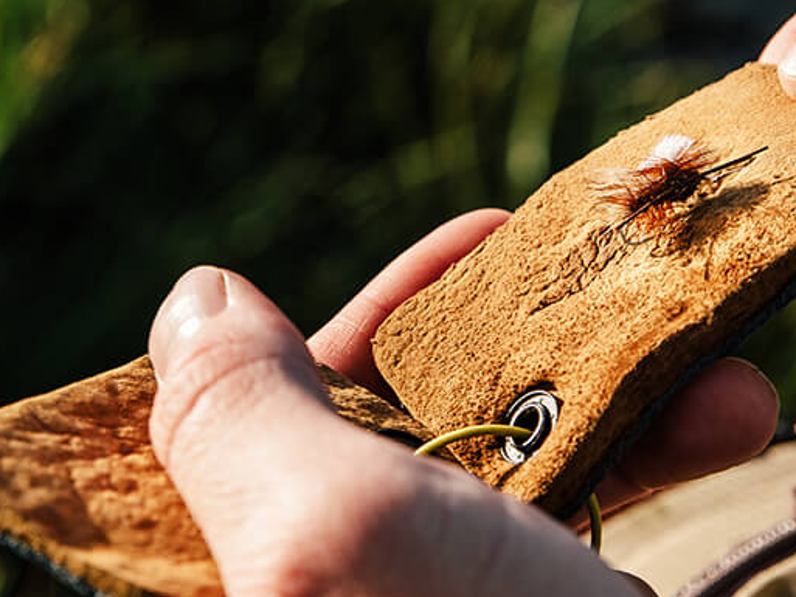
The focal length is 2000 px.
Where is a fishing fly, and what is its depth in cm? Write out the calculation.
Pixel: (663, 186)
Edges: (604, 230), (765, 146)
Apparent size = sqrt((765 - 604)**2 + (230 - 146)**2) = 182 px
Actual size ~ 3.1 cm
Depth = focal length * actual size / apparent size = 2000 * 3.1 / 182 = 34.1 cm
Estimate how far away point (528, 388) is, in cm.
31.9
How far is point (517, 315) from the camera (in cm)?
33.1
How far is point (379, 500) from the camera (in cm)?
25.9
